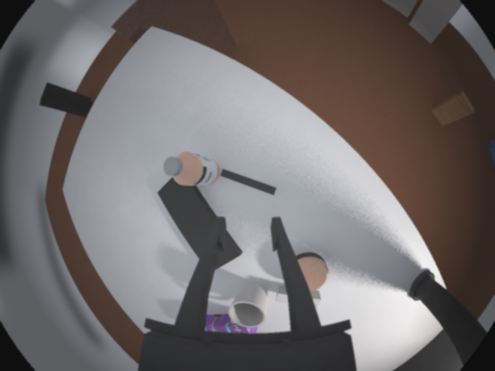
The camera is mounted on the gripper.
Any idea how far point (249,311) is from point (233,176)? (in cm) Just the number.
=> 30.7
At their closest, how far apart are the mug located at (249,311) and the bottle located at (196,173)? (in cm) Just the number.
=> 23.6
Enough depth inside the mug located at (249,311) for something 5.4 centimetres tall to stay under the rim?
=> Yes.
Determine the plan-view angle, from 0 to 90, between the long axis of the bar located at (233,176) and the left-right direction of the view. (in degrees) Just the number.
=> 19
